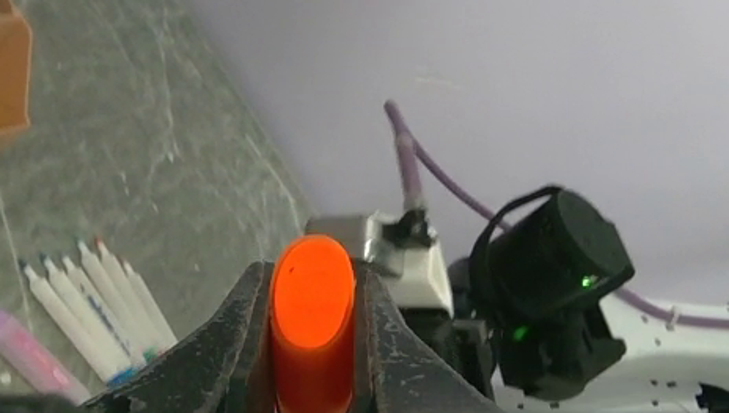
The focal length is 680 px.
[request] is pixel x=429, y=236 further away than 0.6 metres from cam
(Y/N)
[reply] N
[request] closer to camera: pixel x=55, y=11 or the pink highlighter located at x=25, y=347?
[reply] the pink highlighter located at x=25, y=347
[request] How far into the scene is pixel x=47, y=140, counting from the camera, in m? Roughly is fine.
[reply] 0.56 metres
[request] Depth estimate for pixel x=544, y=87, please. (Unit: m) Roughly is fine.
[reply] 0.80 metres
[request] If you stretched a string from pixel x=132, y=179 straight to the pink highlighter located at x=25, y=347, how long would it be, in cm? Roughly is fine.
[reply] 22 centimetres
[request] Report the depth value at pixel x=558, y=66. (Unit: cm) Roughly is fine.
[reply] 79 centimetres
